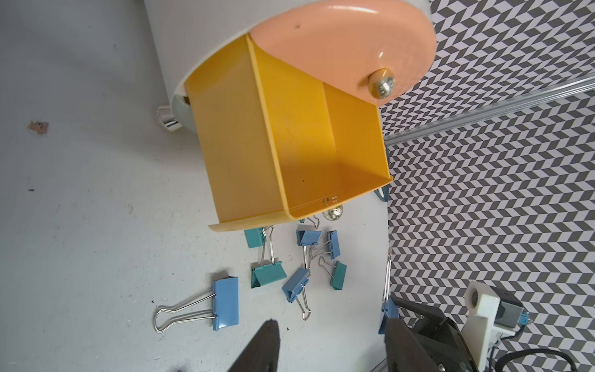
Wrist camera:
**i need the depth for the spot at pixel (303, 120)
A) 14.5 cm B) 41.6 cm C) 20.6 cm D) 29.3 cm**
D

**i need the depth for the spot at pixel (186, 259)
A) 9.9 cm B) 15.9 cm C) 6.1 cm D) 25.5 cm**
D

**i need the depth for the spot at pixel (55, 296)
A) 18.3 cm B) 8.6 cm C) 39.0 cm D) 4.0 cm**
A

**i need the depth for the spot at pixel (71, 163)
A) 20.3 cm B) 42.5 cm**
A

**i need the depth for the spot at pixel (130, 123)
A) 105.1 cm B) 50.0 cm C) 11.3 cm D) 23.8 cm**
D

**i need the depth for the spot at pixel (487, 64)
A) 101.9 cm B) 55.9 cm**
B

